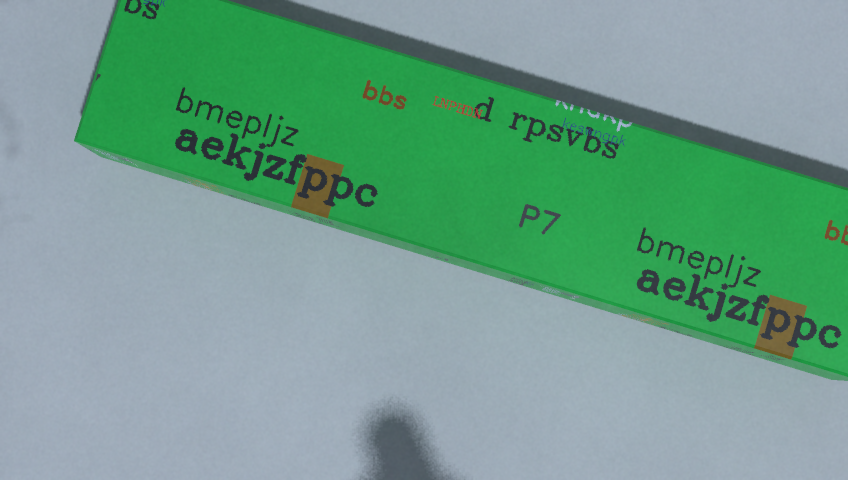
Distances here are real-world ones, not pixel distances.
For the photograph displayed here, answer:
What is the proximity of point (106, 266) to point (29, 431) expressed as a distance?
0.05 m

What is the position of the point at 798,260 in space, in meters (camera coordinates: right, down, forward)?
(0.094, 0.005, 0.452)

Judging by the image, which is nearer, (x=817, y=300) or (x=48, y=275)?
(x=817, y=300)

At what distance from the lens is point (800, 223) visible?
45.2 cm

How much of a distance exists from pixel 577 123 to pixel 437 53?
5.8 cm

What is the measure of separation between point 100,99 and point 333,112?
0.194ft

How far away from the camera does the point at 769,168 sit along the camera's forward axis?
0.45 meters

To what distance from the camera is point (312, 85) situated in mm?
455

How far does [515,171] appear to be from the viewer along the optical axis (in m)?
0.45

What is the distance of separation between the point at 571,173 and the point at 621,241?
0.02 metres

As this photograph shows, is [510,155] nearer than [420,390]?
Yes

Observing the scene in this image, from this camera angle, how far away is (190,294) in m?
0.49

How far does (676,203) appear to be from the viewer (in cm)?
45.3

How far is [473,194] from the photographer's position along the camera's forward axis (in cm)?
45.3

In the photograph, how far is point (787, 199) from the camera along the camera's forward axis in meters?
0.45

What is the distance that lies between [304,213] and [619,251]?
0.08 meters

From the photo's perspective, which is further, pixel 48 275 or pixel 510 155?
pixel 48 275

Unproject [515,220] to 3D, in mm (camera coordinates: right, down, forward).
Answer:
(23, -5, 452)

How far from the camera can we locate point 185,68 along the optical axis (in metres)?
0.46

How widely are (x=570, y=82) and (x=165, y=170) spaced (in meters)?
0.12

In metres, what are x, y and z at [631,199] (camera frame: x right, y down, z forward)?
(0.052, -0.010, 0.453)
